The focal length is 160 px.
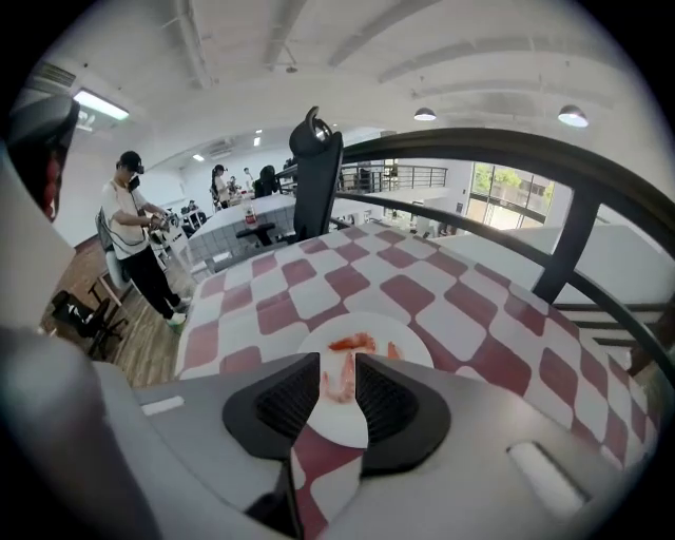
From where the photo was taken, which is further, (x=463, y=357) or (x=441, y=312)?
(x=441, y=312)

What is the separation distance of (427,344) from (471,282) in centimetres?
17.1

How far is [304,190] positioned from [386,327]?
0.75m

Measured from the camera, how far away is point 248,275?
1.142 feet

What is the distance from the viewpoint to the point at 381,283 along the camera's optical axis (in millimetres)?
280

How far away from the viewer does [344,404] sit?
13.1 cm

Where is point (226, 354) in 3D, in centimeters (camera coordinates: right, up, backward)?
(-16.1, -11.8, -18.7)

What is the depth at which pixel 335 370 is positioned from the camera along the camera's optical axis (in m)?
0.16

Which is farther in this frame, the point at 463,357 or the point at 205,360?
the point at 205,360

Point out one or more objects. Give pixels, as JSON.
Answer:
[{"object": "thick dark railing", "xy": [496, 140]}, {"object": "person", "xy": [132, 248]}]

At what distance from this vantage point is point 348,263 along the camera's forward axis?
345 millimetres

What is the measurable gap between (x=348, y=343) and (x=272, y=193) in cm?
248.4

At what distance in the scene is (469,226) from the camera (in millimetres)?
338

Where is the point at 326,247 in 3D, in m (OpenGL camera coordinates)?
(-0.030, 0.070, -0.418)

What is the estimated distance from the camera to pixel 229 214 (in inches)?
45.46

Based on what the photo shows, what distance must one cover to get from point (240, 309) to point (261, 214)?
852 millimetres

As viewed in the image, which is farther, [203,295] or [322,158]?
[322,158]

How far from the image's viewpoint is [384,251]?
0.37m
